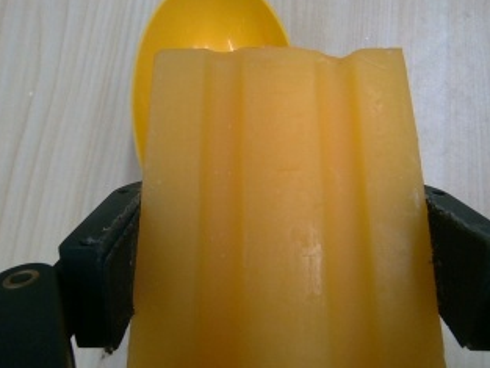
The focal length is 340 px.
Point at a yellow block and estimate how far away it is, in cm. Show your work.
Location: (284, 271)
Edge pixels: (143, 208), (425, 208)
Size in the image = 425 - 143 = 282 px
Physical size: about 6.6 cm
Distance = focal length * physical size / size in the image = 340 * 6.6 / 282 = 8.0 cm
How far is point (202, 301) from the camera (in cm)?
7.4
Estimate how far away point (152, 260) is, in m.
0.077
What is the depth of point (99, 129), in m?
0.217
